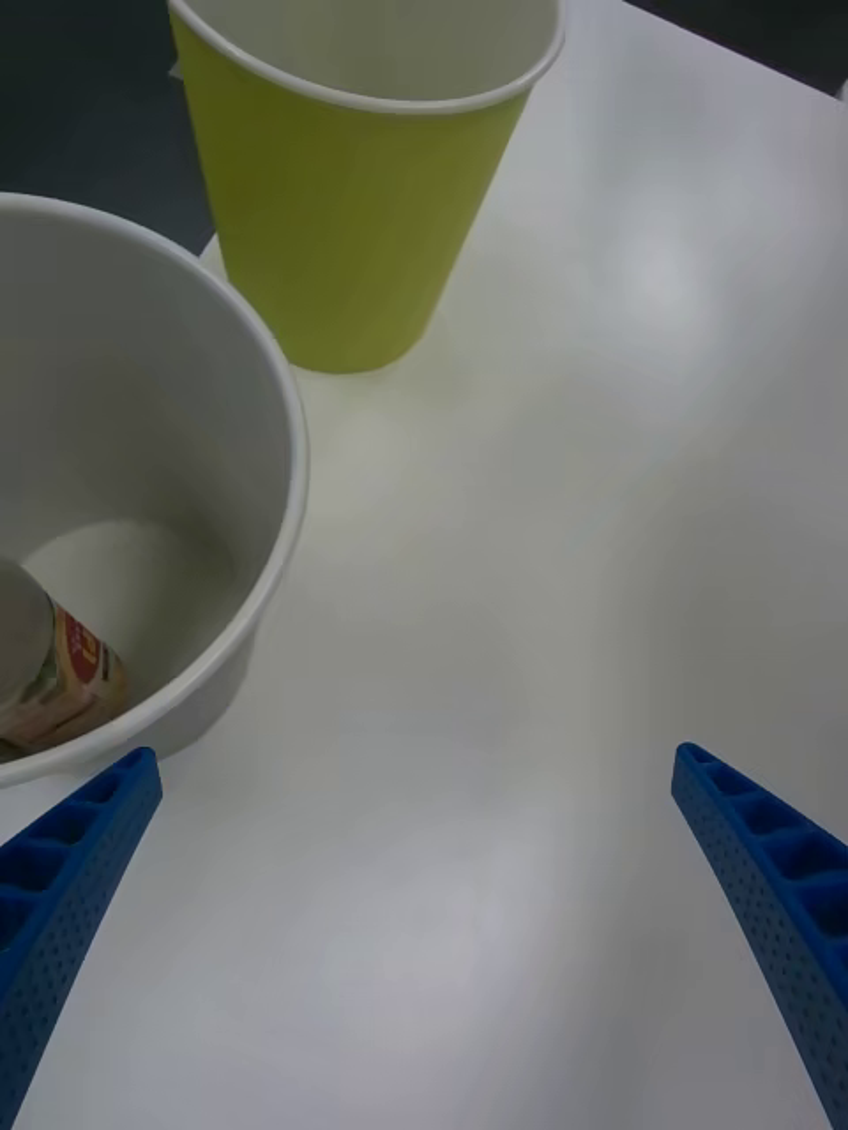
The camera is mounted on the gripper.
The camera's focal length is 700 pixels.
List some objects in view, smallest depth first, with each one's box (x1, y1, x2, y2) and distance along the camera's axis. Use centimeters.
- small labeled can: [0, 560, 127, 759], 29.3 cm
- green paper cup: [170, 0, 564, 373], 32.6 cm
- white paper cup: [0, 194, 307, 786], 36.7 cm

